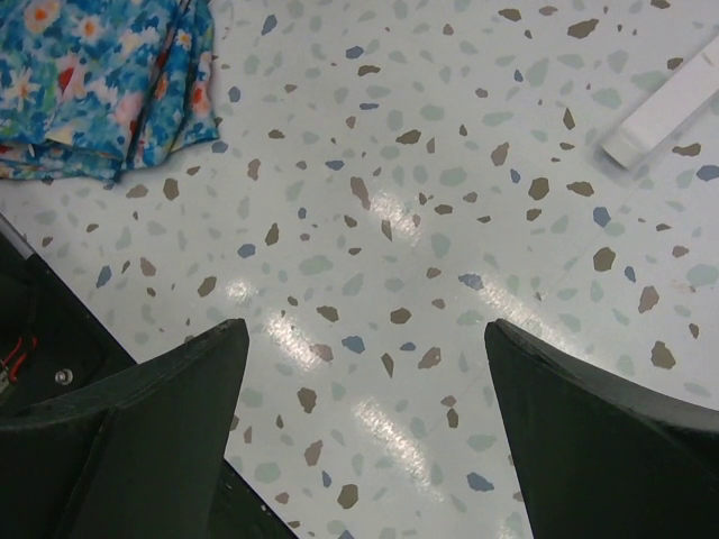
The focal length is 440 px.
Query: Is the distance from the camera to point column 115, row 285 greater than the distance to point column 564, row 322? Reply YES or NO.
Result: YES
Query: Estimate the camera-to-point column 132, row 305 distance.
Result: 38.5 cm
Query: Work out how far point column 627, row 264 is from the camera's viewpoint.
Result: 32.0 cm
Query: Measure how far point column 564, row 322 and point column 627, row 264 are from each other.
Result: 6.3 cm
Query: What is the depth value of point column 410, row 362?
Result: 33.7 cm
